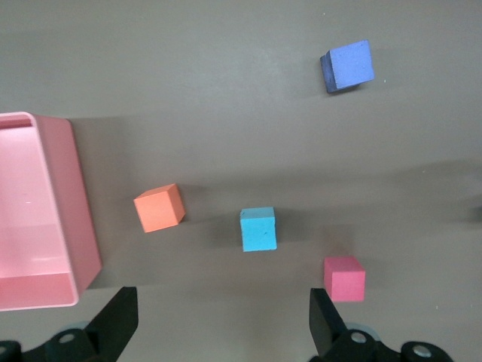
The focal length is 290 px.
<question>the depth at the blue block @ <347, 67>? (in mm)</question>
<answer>438</answer>
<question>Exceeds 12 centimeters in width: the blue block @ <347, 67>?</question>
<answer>Nope</answer>
